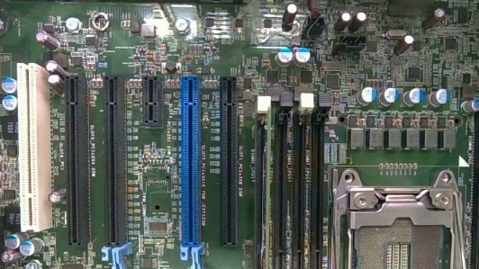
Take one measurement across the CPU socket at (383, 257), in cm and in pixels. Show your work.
Actual size ~ 7.9 cm
Edges: (329, 257), (465, 258)
Size in the image = sqrt((465 - 329)**2 + (258 - 257)**2) = 136 px
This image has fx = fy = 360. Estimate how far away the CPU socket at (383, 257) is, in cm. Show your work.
Depth = focal length * actual size / size in the image = 360 * 7.9 / 136 = 20.9 cm
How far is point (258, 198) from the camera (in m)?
0.197
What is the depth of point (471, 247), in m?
0.202
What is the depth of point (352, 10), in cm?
19.5
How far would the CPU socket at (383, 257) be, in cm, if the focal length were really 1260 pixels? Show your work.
Depth = focal length * actual size / size in the image = 1260 * 7.9 / 136 = 73.2 cm
